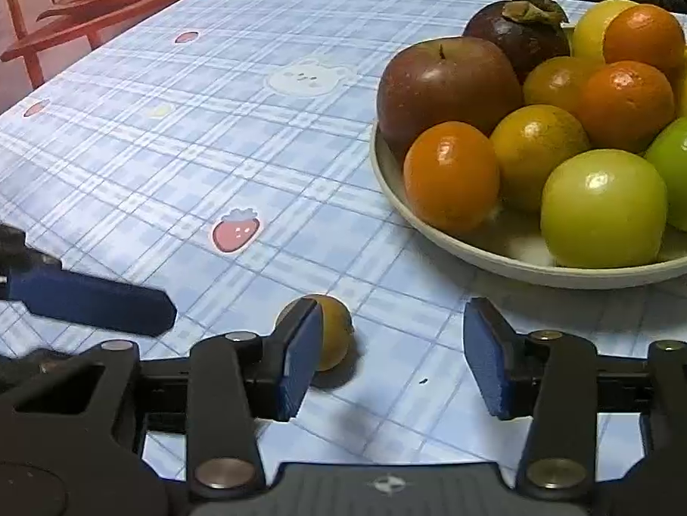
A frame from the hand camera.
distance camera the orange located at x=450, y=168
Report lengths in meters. 0.197 meters
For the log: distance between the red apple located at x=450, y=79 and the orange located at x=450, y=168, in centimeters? 4.4 centimeters
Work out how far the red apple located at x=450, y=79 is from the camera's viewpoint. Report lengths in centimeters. 22.3 centimeters
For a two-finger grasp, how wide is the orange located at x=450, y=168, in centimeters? 3.5 centimeters
